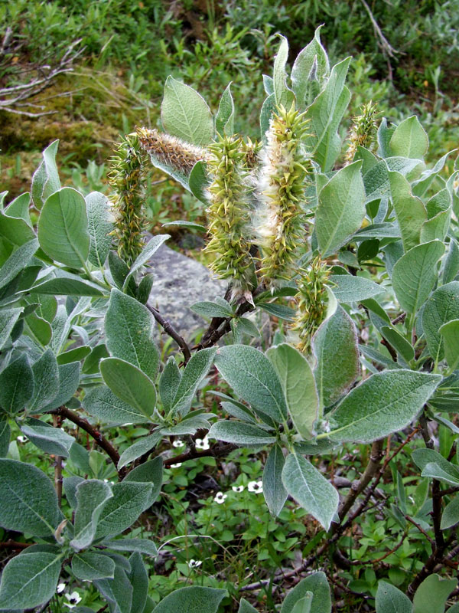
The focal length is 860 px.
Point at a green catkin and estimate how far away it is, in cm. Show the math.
Location: (280, 195)
Endpoints: (272, 287), (292, 105)
Span in the image = √((292 - 272)² + (287 - 105)²) = 183 px
Real span ≈ 7.2 cm
Depth = focal length × real span / span in the image = 860 × 7.2 / 183 = 33.8 cm
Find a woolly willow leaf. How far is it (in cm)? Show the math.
Location: (382, 404)
Endpoints: (320, 437), (440, 375)
Span in the image = √((440 - 320)² + (437 - 375)²) = 135 px
Real span ≈ 5.0 cm
Depth = focal length × real span / span in the image = 860 × 5.0 / 135 = 31.9 cm
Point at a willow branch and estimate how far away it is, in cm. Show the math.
Location: (90, 433)
Endpoints: (59, 407), (124, 471)
Span in the image = √((124 - 59)² + (471 - 407)²) = 91 px
Real span ≈ 4.5 cm
Depth = focal length × real span / span in the image = 860 × 4.5 / 91 = 42.5 cm
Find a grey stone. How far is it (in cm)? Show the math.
Location: (181, 289)
Endpoints: (164, 245), (196, 330)
Span in the image = √((196 - 164)² + (330 - 245)²) = 91 px
Real span ≈ 9.4 cm
Depth = focal length × real span / span in the image = 860 × 9.4 / 91 = 88.8 cm
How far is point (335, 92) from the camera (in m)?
0.368
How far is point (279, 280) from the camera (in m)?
0.357
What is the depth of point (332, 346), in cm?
32.3
